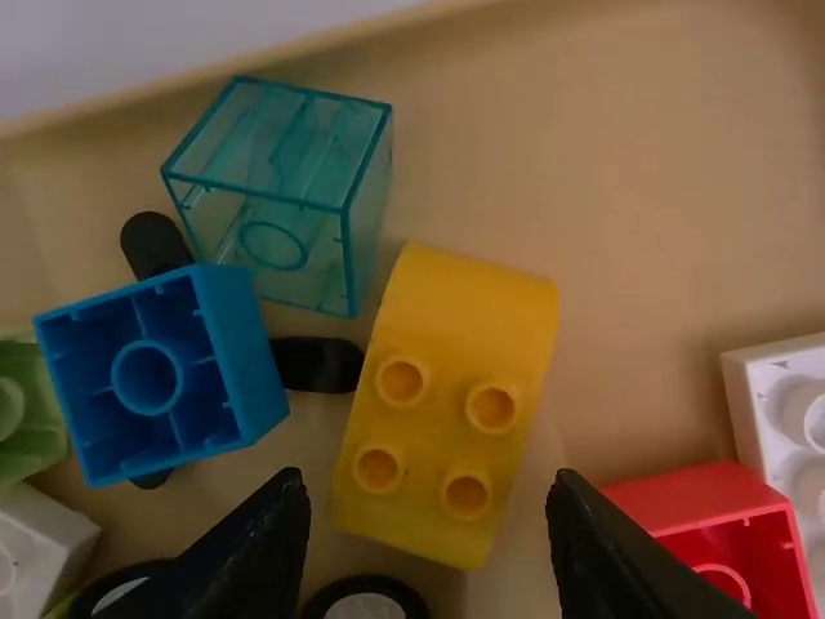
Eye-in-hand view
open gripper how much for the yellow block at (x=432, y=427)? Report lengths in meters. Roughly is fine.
approximately 0.03 meters

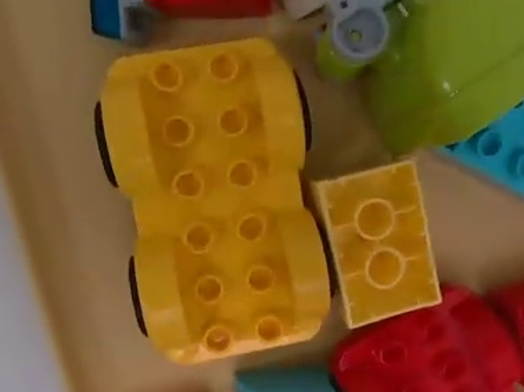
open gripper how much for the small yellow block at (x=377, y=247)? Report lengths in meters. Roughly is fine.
approximately 0.03 meters

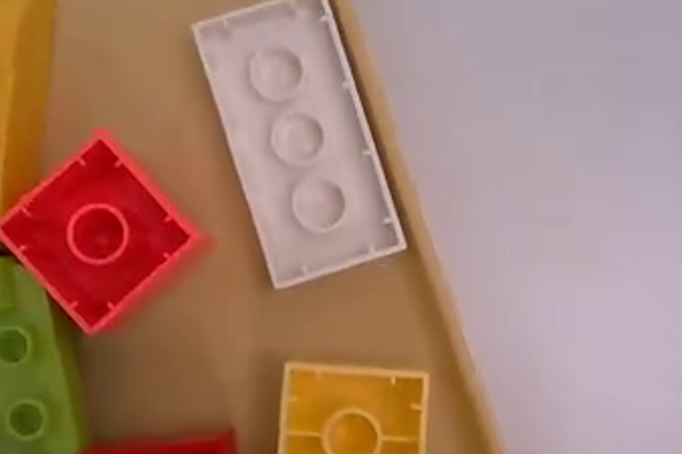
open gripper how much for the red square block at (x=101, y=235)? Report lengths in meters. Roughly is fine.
approximately 0.03 meters

